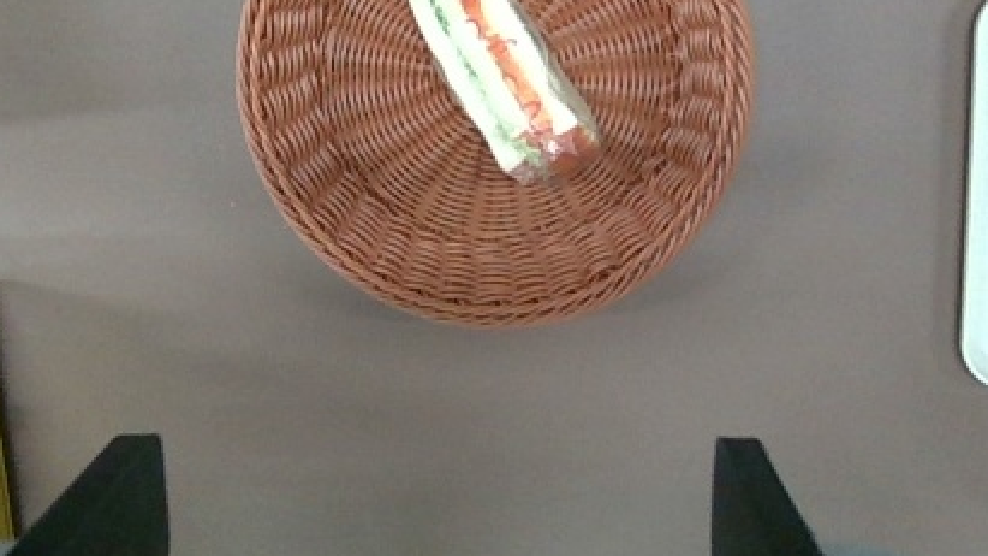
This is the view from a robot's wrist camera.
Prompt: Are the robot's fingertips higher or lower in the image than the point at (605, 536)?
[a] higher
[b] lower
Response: [a] higher

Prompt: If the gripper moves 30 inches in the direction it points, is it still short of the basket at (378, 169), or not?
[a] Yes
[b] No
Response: [b] No

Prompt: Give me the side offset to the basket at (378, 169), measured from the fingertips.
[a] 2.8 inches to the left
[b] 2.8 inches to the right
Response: [a] 2.8 inches to the left

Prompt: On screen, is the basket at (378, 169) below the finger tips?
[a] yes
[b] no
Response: [b] no

